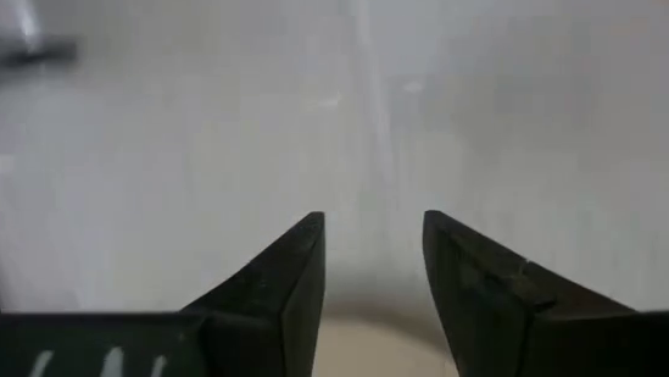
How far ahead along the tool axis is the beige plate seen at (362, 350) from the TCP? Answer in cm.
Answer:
11.3 cm from the fingertips.
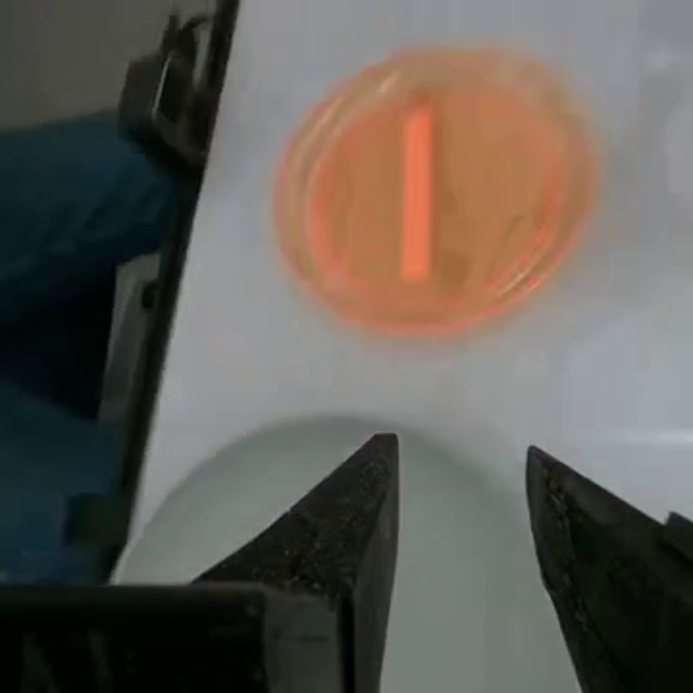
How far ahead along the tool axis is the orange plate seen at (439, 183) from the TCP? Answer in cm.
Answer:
22.4 cm from the fingertips.
